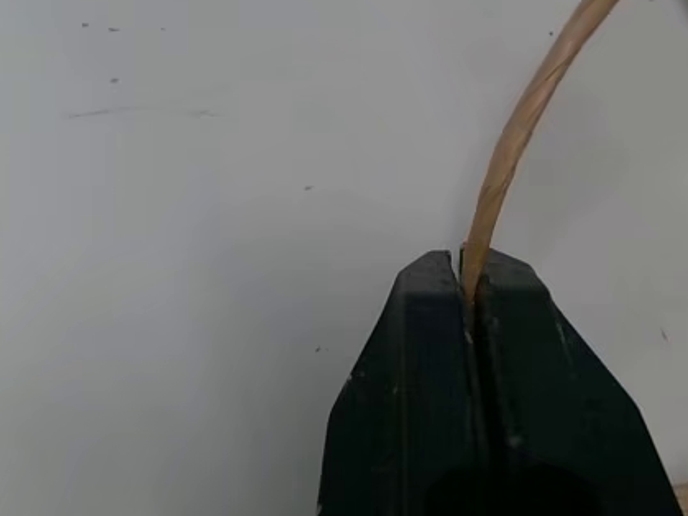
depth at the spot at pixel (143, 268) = 0.10 meters
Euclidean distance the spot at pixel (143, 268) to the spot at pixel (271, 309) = 0.02 meters
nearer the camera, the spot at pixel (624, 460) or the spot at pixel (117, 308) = the spot at pixel (624, 460)
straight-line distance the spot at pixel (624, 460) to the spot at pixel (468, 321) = 0.02 meters
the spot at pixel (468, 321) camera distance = 0.08 meters
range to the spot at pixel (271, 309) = 0.10 meters
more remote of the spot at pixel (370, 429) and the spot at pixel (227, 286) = the spot at pixel (227, 286)
